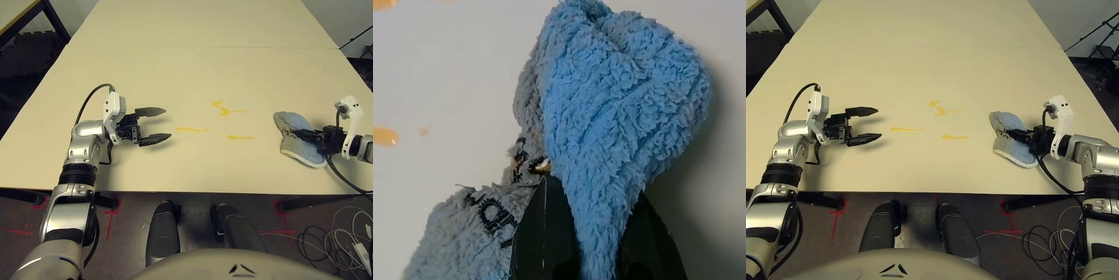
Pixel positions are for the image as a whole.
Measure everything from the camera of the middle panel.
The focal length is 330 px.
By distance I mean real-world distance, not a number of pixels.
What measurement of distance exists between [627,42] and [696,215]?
0.230ft

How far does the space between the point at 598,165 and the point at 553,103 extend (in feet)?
0.08

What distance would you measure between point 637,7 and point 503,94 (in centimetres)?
7.5

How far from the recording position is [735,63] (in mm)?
130

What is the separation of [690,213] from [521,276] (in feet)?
0.26

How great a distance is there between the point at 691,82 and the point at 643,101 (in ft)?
0.05

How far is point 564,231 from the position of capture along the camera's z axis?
80mm

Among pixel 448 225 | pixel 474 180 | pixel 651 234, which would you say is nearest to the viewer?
pixel 651 234

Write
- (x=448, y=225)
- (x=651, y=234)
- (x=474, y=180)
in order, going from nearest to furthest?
(x=651, y=234) → (x=448, y=225) → (x=474, y=180)

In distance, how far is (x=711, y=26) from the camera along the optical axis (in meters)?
0.14

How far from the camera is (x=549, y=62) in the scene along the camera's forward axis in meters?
0.10

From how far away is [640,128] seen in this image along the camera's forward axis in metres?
0.09

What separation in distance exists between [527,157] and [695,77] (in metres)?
0.06

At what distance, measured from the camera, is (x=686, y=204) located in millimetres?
127

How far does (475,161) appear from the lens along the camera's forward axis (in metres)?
0.16

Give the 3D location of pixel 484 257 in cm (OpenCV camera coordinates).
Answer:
(-2.3, 3.5, 9.8)

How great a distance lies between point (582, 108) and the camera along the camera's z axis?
3.63 inches

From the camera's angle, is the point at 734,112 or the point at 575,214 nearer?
the point at 575,214

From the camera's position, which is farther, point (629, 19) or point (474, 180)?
point (474, 180)

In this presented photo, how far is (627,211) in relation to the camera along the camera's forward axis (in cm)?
8.3

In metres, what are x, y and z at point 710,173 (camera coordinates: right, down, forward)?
(0.058, 0.013, 0.126)

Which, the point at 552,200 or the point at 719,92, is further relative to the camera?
the point at 719,92

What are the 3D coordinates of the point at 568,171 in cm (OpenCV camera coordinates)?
(0.3, 0.9, 9.0)
